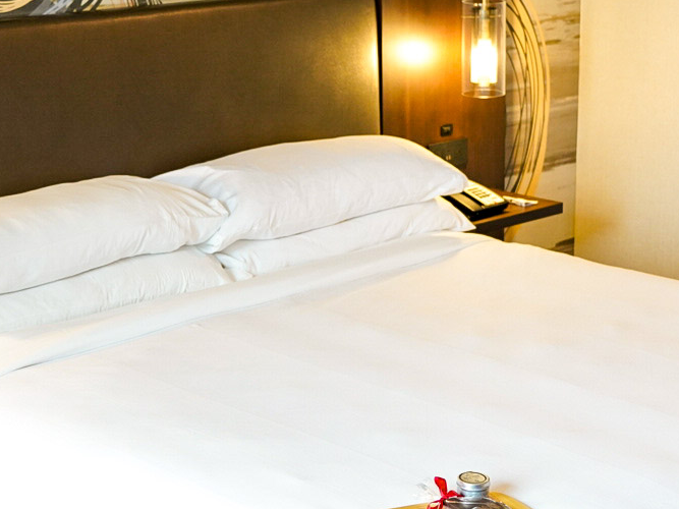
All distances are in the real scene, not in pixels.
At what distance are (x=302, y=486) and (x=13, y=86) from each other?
143 cm

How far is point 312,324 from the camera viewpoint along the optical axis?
10.3ft

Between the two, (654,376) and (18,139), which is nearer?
(654,376)

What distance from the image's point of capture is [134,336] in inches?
120

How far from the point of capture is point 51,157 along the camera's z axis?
3.44 m

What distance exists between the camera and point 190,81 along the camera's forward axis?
3.69 m

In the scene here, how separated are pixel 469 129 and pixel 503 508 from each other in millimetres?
2337

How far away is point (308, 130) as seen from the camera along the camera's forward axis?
398 centimetres

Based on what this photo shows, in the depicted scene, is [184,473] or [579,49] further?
[579,49]

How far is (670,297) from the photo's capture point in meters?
3.34

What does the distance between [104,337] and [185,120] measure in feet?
2.79

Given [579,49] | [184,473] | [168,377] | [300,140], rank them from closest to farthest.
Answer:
[184,473] → [168,377] → [300,140] → [579,49]

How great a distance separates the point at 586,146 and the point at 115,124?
6.11 ft

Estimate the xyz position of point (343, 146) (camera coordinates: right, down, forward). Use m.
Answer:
(0.01, -0.27, 3.77)

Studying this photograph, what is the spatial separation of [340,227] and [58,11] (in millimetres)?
849

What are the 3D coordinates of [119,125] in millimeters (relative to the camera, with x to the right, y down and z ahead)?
(-526, -308, 3560)

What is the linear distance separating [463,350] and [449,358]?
6 centimetres

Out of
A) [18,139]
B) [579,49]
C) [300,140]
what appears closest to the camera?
[18,139]

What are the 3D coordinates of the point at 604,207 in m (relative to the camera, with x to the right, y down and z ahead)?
(0.84, -0.15, 4.86)

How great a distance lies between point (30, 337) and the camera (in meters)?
2.98

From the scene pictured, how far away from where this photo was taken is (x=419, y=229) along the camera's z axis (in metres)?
3.78

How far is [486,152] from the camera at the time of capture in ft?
14.8

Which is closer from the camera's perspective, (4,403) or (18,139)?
(4,403)
